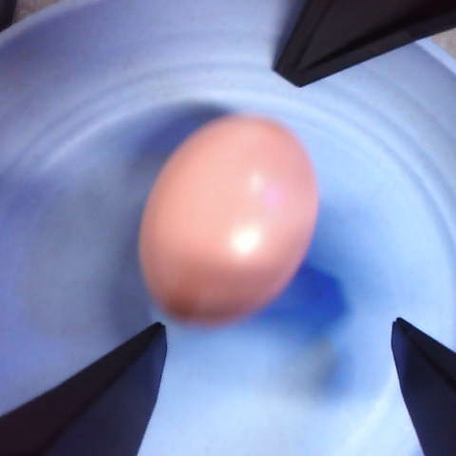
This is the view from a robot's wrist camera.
The camera is staying still. Which way should the blue plate near (439, 235) move so it's centred from side to side in the photo?
Answer:
left
Is the egg too wide for the robot's fingers, which open to 3 cm?
Answer:
yes
In comparison with the egg, is the blue plate near (439, 235) positioned left or right in the photo?
Answer:
right
